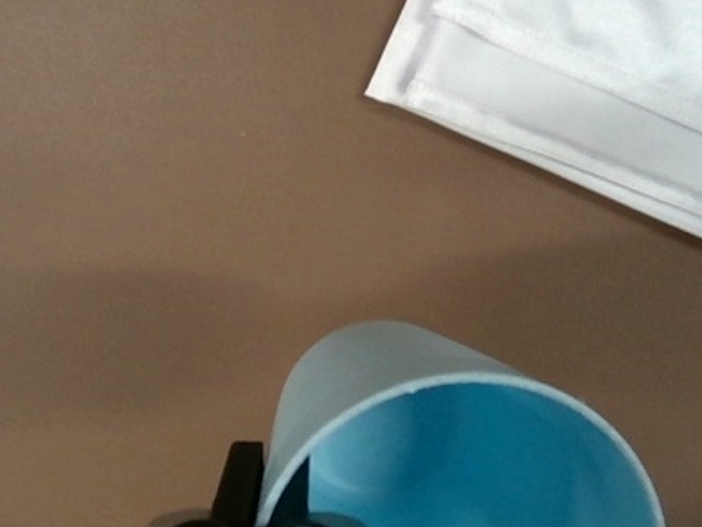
Question: What distance separates the cup at column 467, row 475 from the camera?
Answer: 8.0 inches

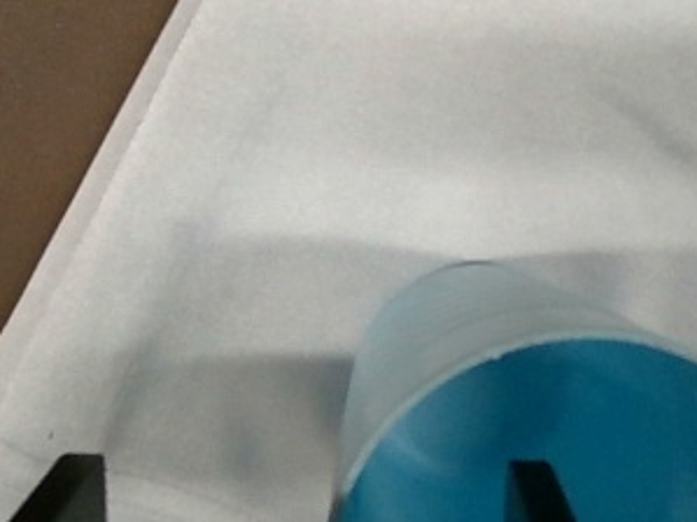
Question: What distance separates the cup at column 632, row 509 from the camera?
Answer: 7.2 inches

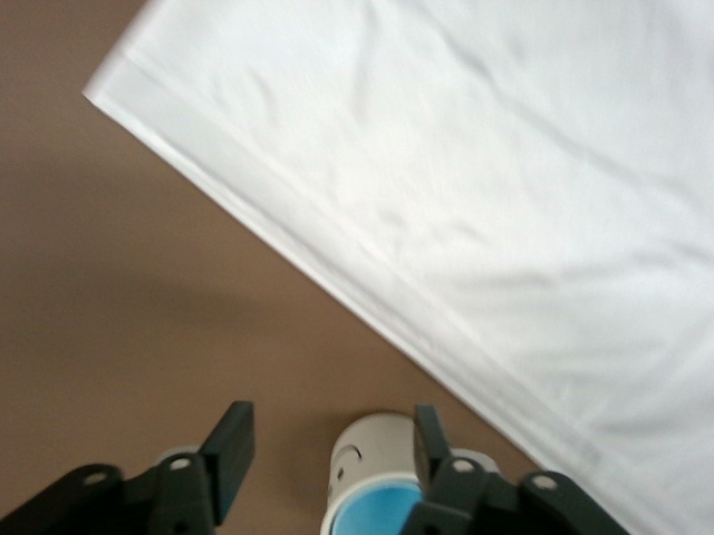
Question: What distance separates point column 608, row 98 from the camera?
Answer: 11.9 inches

